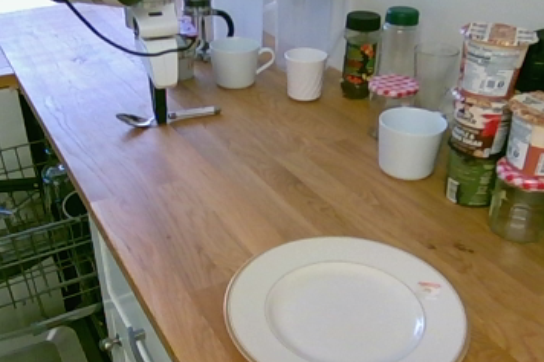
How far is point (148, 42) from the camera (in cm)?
91.3
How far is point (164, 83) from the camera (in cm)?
93.6
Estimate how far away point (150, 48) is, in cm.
91.0
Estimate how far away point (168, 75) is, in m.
0.932
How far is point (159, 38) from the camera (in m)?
0.919
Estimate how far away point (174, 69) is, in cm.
93.1
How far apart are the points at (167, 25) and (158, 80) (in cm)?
8.5
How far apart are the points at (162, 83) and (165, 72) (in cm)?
1.8
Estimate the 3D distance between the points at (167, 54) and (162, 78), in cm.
3.9
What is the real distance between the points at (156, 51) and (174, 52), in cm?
2.9
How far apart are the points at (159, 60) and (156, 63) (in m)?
0.007
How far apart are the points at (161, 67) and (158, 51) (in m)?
0.026
